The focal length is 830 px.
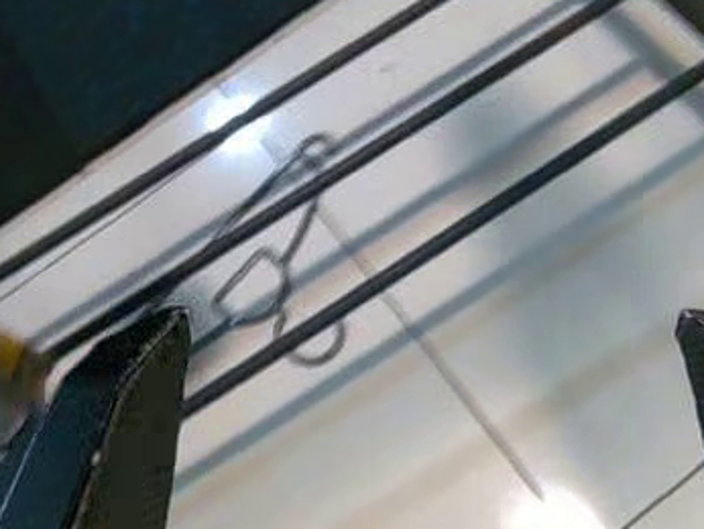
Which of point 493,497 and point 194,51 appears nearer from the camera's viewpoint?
point 493,497

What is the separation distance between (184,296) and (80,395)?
83.9 cm

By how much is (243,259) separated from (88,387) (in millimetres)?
826

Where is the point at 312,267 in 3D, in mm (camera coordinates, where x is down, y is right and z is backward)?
(2, -42, -882)

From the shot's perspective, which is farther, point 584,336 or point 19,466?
point 584,336

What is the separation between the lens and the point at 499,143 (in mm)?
877

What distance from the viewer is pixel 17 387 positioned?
2.195ft

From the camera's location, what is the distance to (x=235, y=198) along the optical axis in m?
0.948

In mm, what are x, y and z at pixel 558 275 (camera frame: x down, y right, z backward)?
(10, 198, -792)

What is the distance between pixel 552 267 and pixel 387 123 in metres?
0.261

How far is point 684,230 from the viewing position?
77.2cm

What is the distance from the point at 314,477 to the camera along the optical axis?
782 millimetres

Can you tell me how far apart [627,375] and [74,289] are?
614 mm

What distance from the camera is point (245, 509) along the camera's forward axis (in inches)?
31.10

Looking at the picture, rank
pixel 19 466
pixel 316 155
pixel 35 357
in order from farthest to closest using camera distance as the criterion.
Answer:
pixel 316 155 → pixel 35 357 → pixel 19 466

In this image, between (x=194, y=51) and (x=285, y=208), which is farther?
(x=194, y=51)

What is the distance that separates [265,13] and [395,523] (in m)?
0.649

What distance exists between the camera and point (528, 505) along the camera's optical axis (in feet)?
2.337

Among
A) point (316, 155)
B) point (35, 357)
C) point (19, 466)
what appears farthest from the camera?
point (316, 155)

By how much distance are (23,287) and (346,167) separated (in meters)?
0.447

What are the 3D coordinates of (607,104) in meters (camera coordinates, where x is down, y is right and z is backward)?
(-0.168, 0.268, -0.856)

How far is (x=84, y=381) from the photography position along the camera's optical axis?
90 mm

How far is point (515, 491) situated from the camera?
0.720 meters
